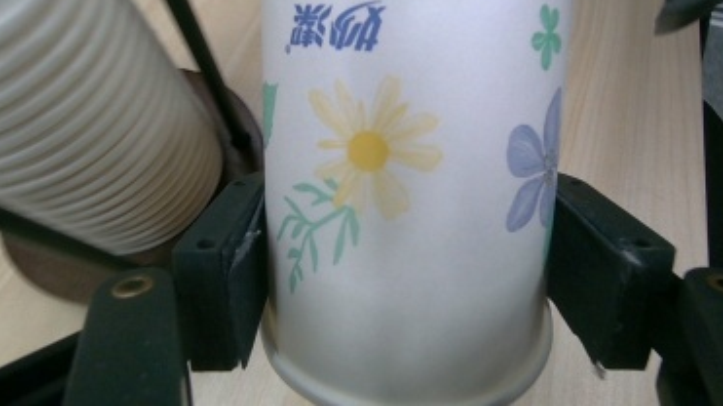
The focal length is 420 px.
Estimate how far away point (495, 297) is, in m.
0.061
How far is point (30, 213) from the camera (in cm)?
11.6
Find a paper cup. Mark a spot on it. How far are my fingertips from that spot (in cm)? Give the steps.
Where the fingertips would meet: pixel (398, 200), depth: about 11.4 cm
Paper cup: pixel (416, 24), depth: about 5.2 cm
Forward = object depth - fingertip depth = 5.2 - 11.4 = -6.2 cm
Right of the fingertips: about -0.3 cm
Down from the fingertips: about -2.6 cm
Distance = sqrt(forward^2 + right^2 + down^2) = sqrt((-6.2)^2 + (-0.3)^2 + (-2.6)^2) = 6.7 cm
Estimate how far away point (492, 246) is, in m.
0.059
